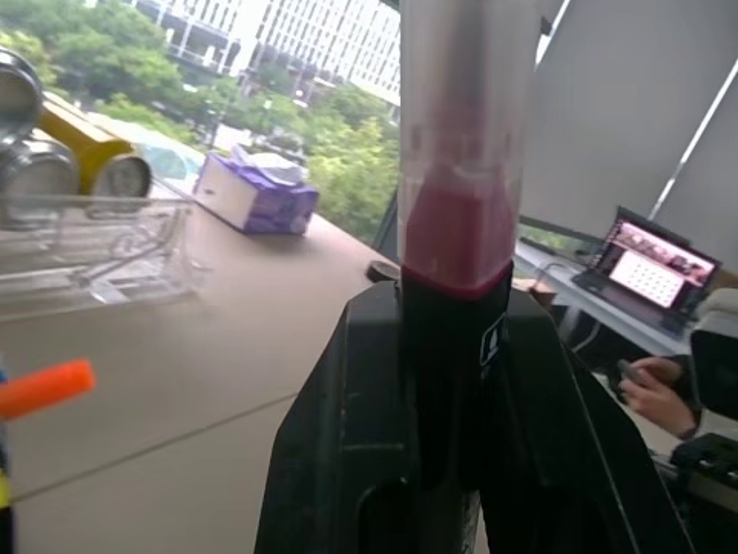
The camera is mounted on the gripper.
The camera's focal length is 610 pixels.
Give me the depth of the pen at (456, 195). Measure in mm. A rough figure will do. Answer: around 62 mm
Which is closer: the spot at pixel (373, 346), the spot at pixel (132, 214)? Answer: the spot at pixel (373, 346)
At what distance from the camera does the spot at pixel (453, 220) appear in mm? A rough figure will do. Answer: around 63 mm
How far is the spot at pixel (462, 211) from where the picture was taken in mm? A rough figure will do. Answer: around 63 mm
